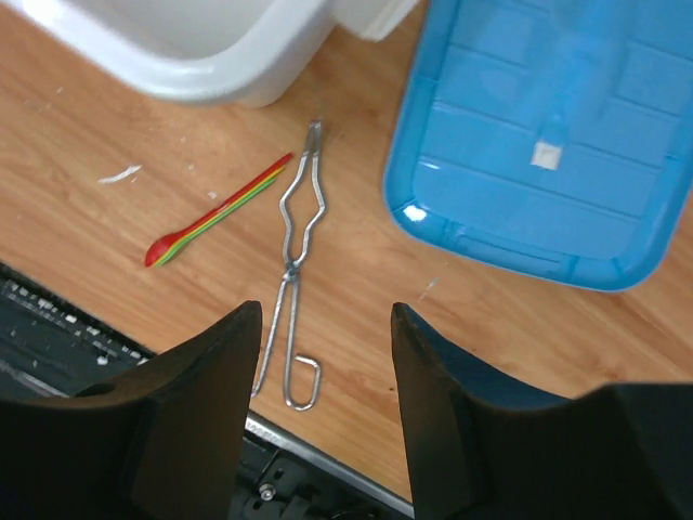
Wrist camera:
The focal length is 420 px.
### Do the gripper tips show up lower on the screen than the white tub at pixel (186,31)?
yes

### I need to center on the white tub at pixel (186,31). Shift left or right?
left

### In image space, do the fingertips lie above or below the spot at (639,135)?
below

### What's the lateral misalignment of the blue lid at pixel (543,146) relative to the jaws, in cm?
right 16.2 centimeters

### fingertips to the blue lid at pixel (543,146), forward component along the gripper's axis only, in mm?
roughly 196 millimeters

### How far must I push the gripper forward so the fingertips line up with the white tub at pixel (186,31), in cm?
roughly 24.3 centimeters

